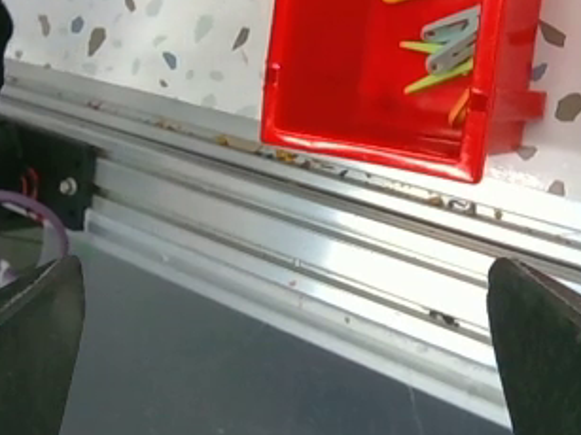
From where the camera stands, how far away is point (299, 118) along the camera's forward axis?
0.383m

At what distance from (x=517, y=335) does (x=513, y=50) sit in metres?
0.240

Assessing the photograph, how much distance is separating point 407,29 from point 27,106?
1.170 feet

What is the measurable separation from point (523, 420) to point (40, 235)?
54.9cm

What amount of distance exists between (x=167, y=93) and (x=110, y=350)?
20.8cm

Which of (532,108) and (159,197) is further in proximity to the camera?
(159,197)

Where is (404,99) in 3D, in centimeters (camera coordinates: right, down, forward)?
(6.2, -6.5, 40.8)

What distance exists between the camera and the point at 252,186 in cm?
48.7

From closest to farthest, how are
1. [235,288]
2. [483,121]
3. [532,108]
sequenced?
1. [483,121]
2. [532,108]
3. [235,288]

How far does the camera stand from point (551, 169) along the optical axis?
373 mm

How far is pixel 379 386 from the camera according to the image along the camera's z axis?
0.444 meters

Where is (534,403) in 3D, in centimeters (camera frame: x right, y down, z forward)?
(4.0, 3.1, 12.4)

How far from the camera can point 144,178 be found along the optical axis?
0.544 meters

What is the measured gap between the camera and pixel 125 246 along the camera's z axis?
56.1 cm

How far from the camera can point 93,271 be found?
1.928ft

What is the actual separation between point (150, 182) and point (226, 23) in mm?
130

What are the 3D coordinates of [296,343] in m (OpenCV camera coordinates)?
(0.004, 0.079, 0.477)

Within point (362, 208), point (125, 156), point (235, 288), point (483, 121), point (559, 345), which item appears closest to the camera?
point (559, 345)

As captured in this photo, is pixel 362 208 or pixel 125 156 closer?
pixel 362 208

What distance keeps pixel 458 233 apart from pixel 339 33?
0.127m

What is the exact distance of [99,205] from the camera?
0.575 m

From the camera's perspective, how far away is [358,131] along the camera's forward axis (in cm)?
37.5
